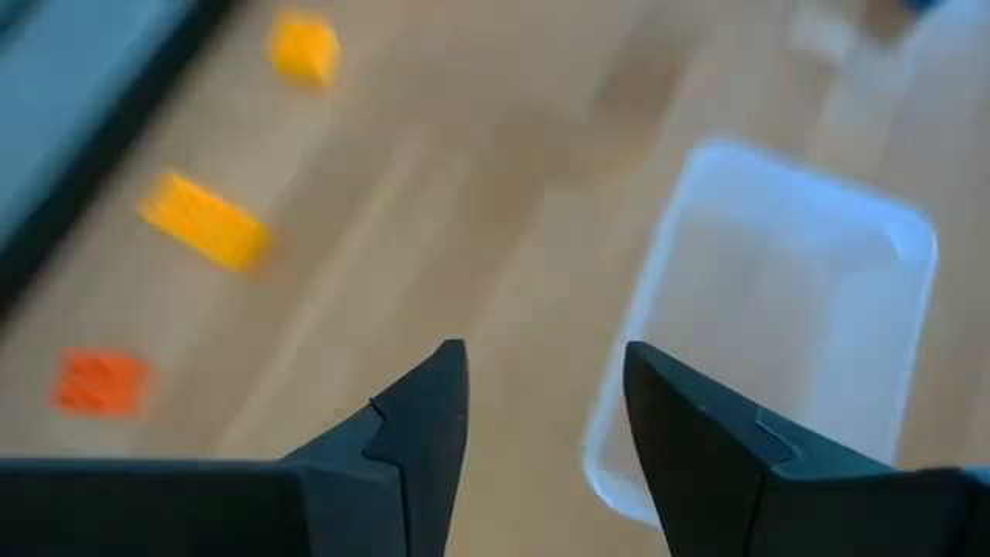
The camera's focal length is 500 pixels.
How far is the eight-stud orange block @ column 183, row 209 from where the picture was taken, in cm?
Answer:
28.3 centimetres
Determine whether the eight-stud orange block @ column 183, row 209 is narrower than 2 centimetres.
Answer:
no
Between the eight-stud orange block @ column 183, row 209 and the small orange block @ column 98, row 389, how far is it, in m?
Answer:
0.105 metres
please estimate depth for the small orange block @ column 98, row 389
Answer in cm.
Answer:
26.1 centimetres
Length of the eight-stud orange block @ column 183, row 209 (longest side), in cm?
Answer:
6.6 centimetres
